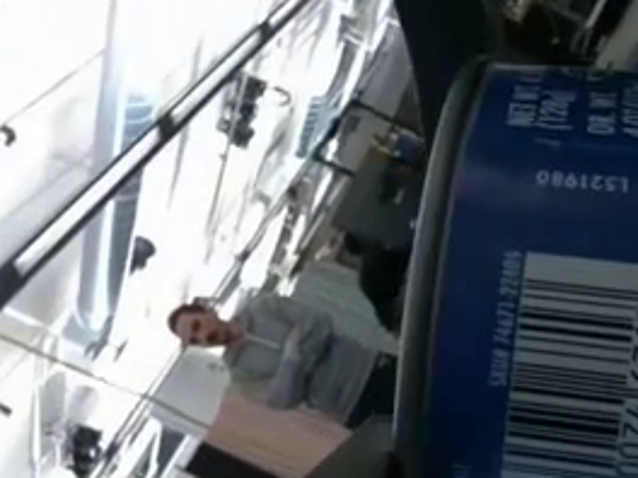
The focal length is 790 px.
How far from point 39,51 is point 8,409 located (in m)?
1.961

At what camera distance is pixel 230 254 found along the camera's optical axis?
189.36 inches

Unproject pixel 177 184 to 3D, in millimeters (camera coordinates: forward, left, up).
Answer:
(4790, 788, 304)

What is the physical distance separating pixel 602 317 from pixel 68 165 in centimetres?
452.1

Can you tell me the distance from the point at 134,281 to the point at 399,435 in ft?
15.769

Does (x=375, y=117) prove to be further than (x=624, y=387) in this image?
Yes

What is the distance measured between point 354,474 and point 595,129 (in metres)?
0.050

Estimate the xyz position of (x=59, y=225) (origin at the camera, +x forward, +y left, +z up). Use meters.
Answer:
(3.418, 1.028, 0.044)

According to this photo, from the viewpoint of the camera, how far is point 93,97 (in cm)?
442.2

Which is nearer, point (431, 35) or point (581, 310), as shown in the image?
point (581, 310)

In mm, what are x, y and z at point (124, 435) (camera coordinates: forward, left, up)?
(4762, 1119, -1162)

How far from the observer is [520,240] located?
8.9 cm

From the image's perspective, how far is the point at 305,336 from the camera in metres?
2.946

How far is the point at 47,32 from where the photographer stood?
4123mm

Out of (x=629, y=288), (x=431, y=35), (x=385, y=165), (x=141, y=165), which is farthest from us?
(x=385, y=165)

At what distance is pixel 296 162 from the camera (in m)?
4.863

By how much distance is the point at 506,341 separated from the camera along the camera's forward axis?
89mm

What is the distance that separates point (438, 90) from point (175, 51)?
14.165ft

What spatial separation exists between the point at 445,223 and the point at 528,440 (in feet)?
0.091

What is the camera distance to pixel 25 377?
184.45 inches

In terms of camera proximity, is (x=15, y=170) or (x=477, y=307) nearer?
(x=477, y=307)

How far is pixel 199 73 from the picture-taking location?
4486 millimetres

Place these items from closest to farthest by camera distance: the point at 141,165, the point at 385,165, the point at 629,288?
the point at 629,288 < the point at 141,165 < the point at 385,165
